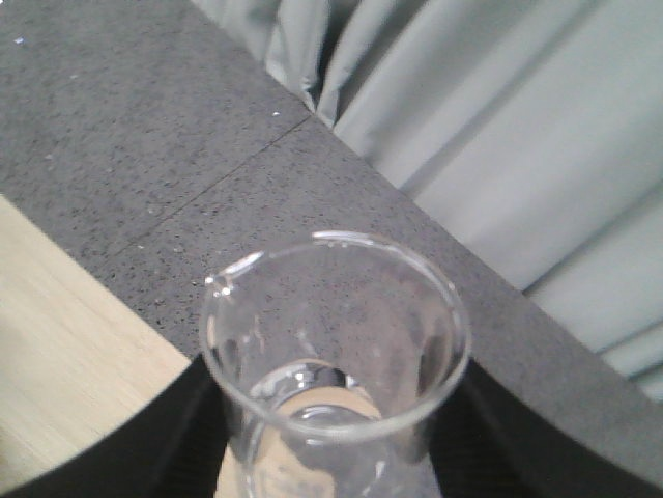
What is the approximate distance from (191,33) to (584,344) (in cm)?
56.1

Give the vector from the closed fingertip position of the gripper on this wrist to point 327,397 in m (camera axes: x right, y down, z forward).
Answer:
(-0.003, 0.011, 0.019)

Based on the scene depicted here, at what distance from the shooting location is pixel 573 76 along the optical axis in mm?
463

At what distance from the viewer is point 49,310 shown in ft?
1.03

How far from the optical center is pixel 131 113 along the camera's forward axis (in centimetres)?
45.4

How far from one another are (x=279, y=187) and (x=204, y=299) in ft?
0.50

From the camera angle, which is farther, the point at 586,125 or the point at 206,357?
the point at 586,125

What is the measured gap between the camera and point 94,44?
0.48 metres

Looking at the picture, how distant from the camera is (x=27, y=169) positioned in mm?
377

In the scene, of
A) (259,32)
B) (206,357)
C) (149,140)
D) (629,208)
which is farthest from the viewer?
(259,32)

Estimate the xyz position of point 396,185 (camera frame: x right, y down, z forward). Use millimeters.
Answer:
(71, -62, 594)

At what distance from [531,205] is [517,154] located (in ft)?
0.18

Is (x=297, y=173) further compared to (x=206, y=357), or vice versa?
(x=297, y=173)

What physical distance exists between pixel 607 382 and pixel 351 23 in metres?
0.47

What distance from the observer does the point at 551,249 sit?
0.54m

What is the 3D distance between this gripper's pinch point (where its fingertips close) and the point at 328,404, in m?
0.02

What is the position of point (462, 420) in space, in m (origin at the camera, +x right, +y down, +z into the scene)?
(0.022, 0.032, 0.090)

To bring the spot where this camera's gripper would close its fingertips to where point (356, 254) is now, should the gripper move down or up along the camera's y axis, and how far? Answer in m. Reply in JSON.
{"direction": "up", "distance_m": 0.028}

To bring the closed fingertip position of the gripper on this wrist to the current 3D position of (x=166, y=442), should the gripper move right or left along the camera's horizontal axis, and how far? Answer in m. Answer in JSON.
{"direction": "left", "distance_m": 0.025}

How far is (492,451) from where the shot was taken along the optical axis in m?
0.08

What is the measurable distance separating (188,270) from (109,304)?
0.239 feet

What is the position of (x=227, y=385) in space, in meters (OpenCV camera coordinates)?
(-0.019, 0.026, 0.091)

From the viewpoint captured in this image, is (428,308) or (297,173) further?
(297,173)

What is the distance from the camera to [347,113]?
1.838 ft

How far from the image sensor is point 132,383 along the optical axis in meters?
0.31

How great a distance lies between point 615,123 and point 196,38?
426mm

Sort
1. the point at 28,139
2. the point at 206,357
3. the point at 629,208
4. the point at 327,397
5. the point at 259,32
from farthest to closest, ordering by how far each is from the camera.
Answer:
1. the point at 259,32
2. the point at 629,208
3. the point at 28,139
4. the point at 327,397
5. the point at 206,357
